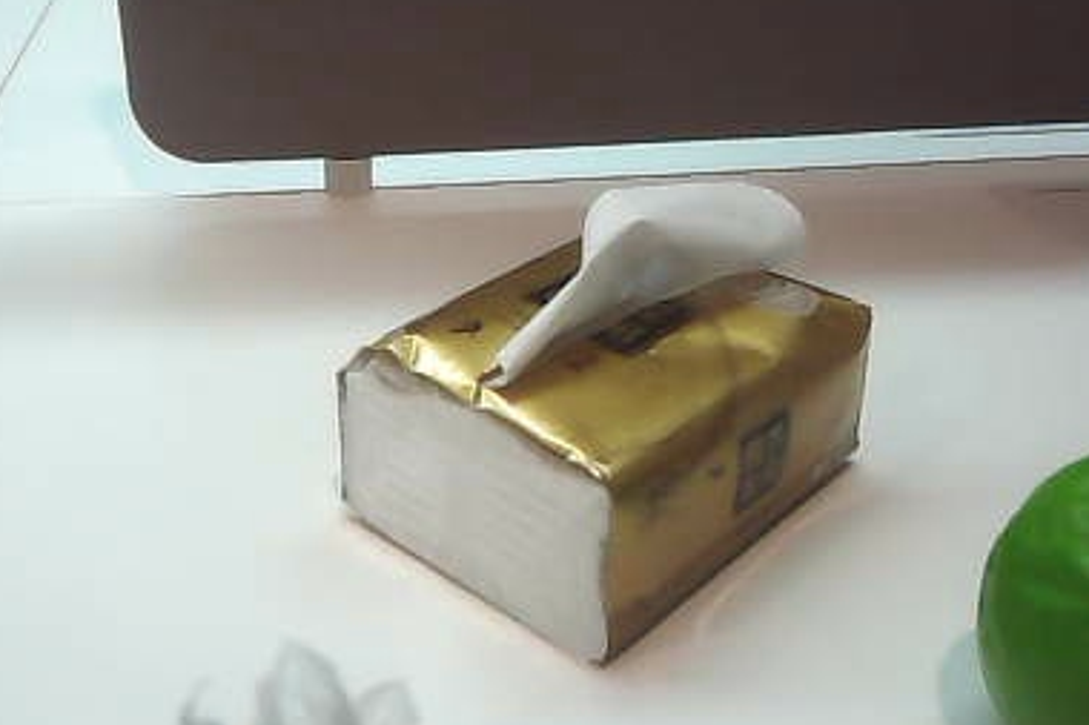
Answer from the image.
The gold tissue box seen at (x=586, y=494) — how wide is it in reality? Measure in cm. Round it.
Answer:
14 cm
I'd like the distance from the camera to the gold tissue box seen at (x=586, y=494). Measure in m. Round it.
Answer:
0.32 m
